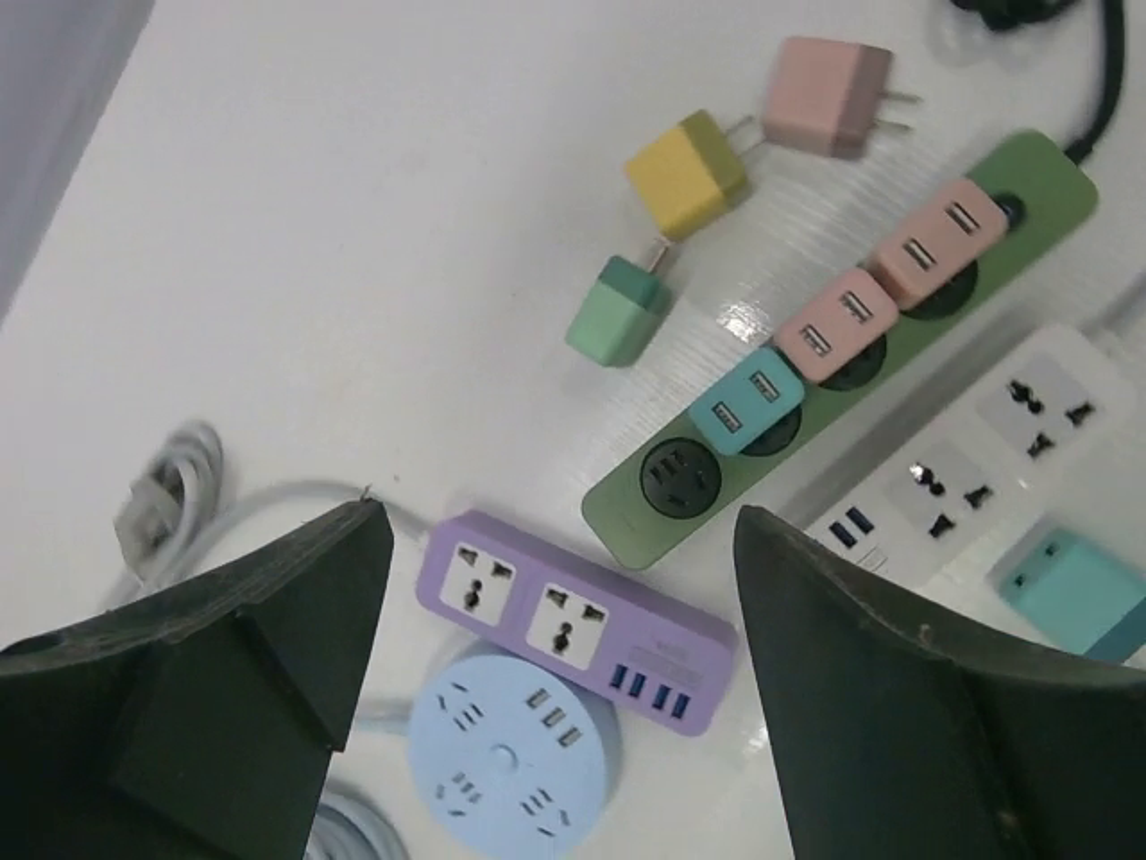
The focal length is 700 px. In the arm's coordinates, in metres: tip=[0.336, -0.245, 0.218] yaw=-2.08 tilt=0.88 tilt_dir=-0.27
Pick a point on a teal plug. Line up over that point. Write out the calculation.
Teal plug: pixel (618, 318)
Spot straight below the gripper: (679, 456)
Gap right in the image ≈ -0.026 m
Gap up in the image ≈ 0.060 m
Image right, in the arm's axes = (cos(yaw), sin(yaw)) = (cos(-2.08), sin(-2.08)) = (-0.487, -0.873)
Image up, in the arm's axes = (-sin(yaw), cos(yaw)) = (0.873, -0.487)
Move = gap right * image right + gap up * image up = -0.026 * (-0.487, -0.873) + 0.060 * (0.873, -0.487) = (0.065, -0.007) m
New position = tip + move = (0.336, -0.245) + (0.065, -0.007) = (0.401, -0.252) m
Length of the move = sqrt(0.065^2 + (-0.007)^2) = 0.065 m
Lined up already (within 0.02 m)? 0.065 >= 0.02, so no
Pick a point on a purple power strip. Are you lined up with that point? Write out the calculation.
Purple power strip: pixel (586, 622)
Spot straight below the gripper: (679, 456)
Gap right in the image ≈ -0.043 m
Gap up in the image ≈ -0.081 m
Image right, in the arm's axes = (cos(yaw), sin(yaw)) = (cos(-2.08), sin(-2.08)) = (-0.487, -0.873)
Image up, in the arm's axes = (-sin(yaw), cos(yaw)) = (0.873, -0.487)
Move = gap right * image right + gap up * image up = -0.043 * (-0.487, -0.873) + (-0.081) * (0.873, -0.487) = (-0.050, 0.077) m
New position = tip + move = (0.336, -0.245) + (-0.050, 0.077) = (0.286, -0.168) m
Length of the move = sqrt((-0.050)^2 + 0.077^2) = 0.092 m
Lined up (within 0.02 m)? 0.092 >= 0.02, so no
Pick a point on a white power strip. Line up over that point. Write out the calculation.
White power strip: pixel (992, 455)
Spot straight below the gripper: (679, 456)
Gap right in the image ≈ 0.127 m
Gap up in the image ≈ 0.004 m
Image right, in the arm's axes = (cos(yaw), sin(yaw)) = (cos(-2.08), sin(-2.08)) = (-0.487, -0.873)
Image up, in the arm's axes = (-sin(yaw), cos(yaw)) = (0.873, -0.487)
Move = gap right * image right + gap up * image up = 0.127 * (-0.487, -0.873) + 0.004 * (0.873, -0.487) = (-0.058, -0.113) m
New position = tip + move = (0.336, -0.245) + (-0.058, -0.113) = (0.278, -0.358) m
Length of the move = sqrt((-0.058)^2 + (-0.113)^2) = 0.127 m
Lined up already (within 0.02 m)? 0.127 >= 0.02, so no
